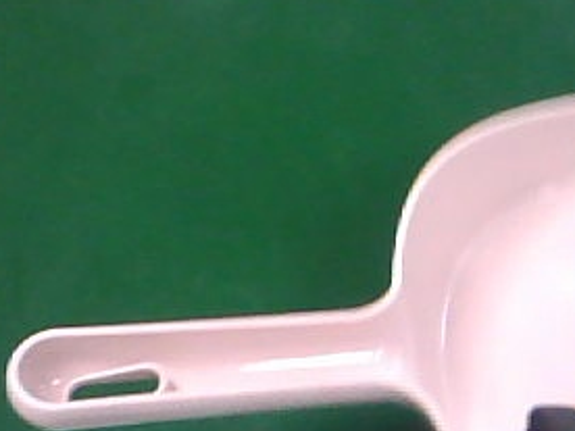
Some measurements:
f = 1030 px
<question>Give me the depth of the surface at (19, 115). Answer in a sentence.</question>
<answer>From the viewpoint of this photo, the surface at (19, 115) is 51.7 cm away.</answer>
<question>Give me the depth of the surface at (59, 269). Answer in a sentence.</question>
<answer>From the viewpoint of this photo, the surface at (59, 269) is 45.0 cm away.</answer>
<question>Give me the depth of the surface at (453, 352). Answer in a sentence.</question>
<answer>From the viewpoint of this photo, the surface at (453, 352) is 38.6 cm away.</answer>
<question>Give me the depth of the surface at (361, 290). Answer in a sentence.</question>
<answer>From the viewpoint of this photo, the surface at (361, 290) is 42.2 cm away.</answer>
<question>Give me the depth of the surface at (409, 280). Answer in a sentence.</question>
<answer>From the viewpoint of this photo, the surface at (409, 280) is 35.1 cm away.</answer>
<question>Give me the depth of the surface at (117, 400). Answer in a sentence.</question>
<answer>From the viewpoint of this photo, the surface at (117, 400) is 30.3 cm away.</answer>
